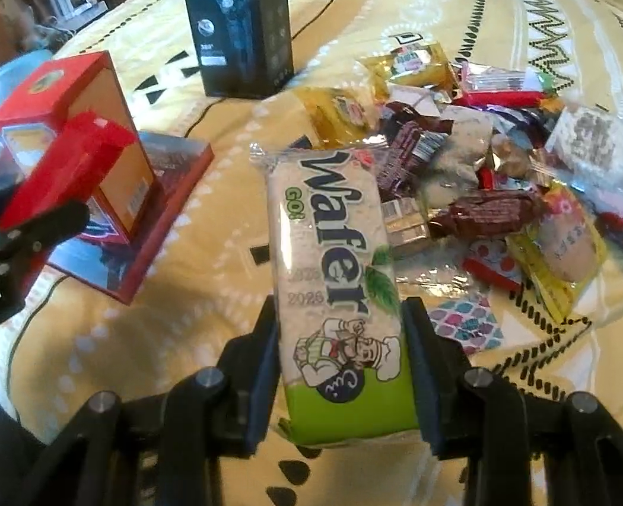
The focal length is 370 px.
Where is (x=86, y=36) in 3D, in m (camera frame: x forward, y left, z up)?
(0.630, 0.551, 0.493)

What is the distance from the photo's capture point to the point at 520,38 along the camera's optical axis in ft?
1.375

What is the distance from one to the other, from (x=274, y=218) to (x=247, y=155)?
0.245 metres

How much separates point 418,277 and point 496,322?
65 mm

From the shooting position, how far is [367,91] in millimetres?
370

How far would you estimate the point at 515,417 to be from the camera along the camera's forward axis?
6.2 centimetres

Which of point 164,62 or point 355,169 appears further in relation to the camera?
point 164,62

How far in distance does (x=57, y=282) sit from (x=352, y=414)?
298 mm

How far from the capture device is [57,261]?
0.279 metres

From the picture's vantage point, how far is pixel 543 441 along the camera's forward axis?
6.2 cm

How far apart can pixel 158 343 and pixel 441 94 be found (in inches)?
14.08

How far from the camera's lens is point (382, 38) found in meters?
0.438

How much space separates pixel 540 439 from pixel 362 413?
0.157 ft

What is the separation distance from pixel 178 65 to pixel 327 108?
0.303m

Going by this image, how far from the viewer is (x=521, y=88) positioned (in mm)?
312

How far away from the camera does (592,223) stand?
230 millimetres

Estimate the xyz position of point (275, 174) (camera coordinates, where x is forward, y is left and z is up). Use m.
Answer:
(0.120, 0.012, 0.026)

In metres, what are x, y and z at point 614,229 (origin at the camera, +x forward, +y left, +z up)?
(0.218, -0.241, 0.013)

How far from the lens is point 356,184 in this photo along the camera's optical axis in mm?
118

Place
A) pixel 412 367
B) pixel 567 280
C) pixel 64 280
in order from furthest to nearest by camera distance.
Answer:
pixel 64 280 → pixel 567 280 → pixel 412 367

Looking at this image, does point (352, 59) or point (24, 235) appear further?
point (352, 59)

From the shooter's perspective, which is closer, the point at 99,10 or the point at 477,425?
the point at 477,425

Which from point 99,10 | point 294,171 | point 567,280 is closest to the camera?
point 294,171
